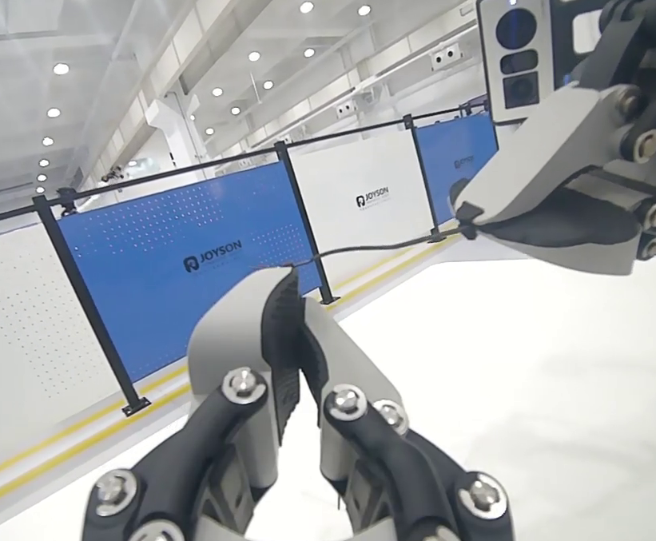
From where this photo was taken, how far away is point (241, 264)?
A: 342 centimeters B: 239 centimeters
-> B
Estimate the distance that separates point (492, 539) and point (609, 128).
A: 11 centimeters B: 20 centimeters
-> A
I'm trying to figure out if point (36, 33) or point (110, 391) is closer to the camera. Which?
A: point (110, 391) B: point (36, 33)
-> A
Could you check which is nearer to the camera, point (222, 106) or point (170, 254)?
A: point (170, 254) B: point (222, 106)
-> A
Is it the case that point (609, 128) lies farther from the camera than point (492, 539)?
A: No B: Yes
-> B
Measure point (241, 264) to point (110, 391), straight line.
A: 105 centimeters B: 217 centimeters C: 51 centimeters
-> A
